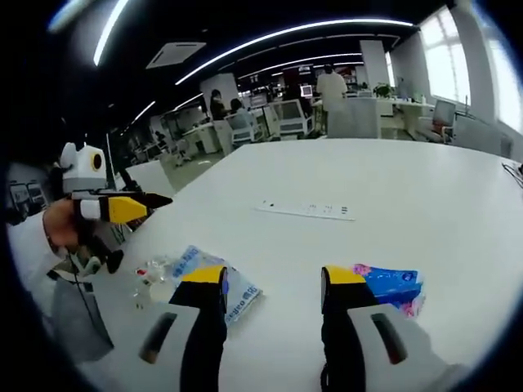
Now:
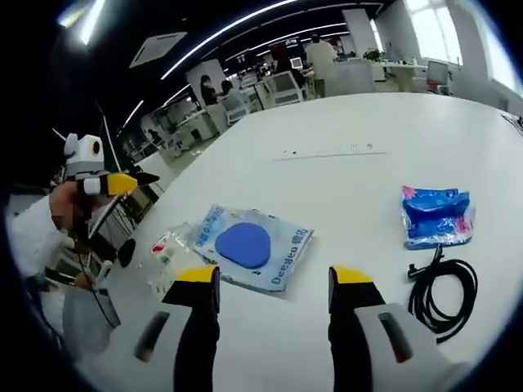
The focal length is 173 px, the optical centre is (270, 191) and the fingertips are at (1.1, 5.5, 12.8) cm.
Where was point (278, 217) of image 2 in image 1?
[238, 271]
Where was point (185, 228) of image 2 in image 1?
[165, 260]
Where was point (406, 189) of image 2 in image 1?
[361, 266]
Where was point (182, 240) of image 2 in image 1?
[161, 270]
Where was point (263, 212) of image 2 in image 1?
[228, 264]
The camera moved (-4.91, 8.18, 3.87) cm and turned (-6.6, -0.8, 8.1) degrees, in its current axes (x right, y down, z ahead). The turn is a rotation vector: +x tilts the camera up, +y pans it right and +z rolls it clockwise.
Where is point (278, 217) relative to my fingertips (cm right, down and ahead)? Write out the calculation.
In image 1: (238, 271)
Lens distortion: too large to triangulate
Depth by eye ~ 28.3 cm
Right of the camera = (x - centre x) * depth / focal length = (278 - 270) * 28.3 / 173 = 1.3 cm
Down from the camera = (y - centre y) * depth / focal length = (217 - 191) * 28.3 / 173 = 4.3 cm
From the fingertips = (right, down, depth) - fingertips = (1.3, 4.3, 28.3) - (1.1, 5.5, 12.8) = (0.2, -1.2, 15.5) cm
Is that point where the fingertips would close? no
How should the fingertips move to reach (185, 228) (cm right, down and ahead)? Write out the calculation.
In image 1: (165, 260)
Lens distortion: too large to triangulate
Depth by eye ~ 31.1 cm
Right of the camera ~ -16.9 cm
Down from the camera ~ 7.4 cm
From the fingertips = (right, down, depth) - fingertips = (-16.9, 7.4, 31.1) - (1.1, 5.5, 12.8) = (-18.0, 1.9, 18.3) cm
Is that point where the fingertips would close? no
